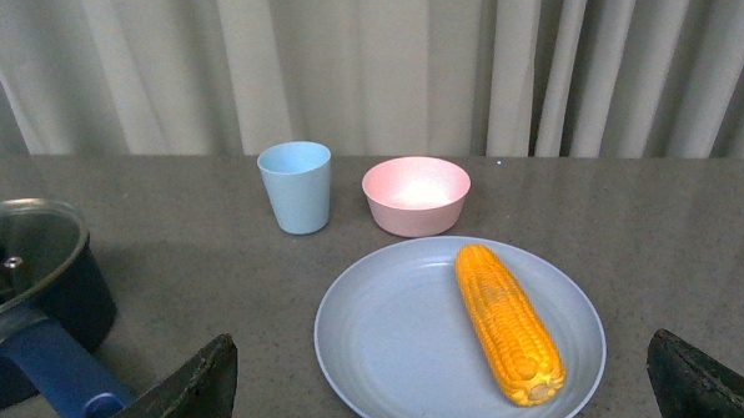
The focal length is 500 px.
Query: Sweeping left in the camera image, does the gripper travel toward or away from the pot handle @ (84, 393)?
A: away from B: toward
Result: B
Query: If the pot handle @ (84, 393) tows the corn @ (522, 353) behind it, which way is the pair heading in the image, right or left?
A: right B: left
Result: B
Query: If the image were mistakenly rotated 180 degrees, which side of centre would the corn @ (522, 353) land on, right or left?
A: left B: right
Result: A
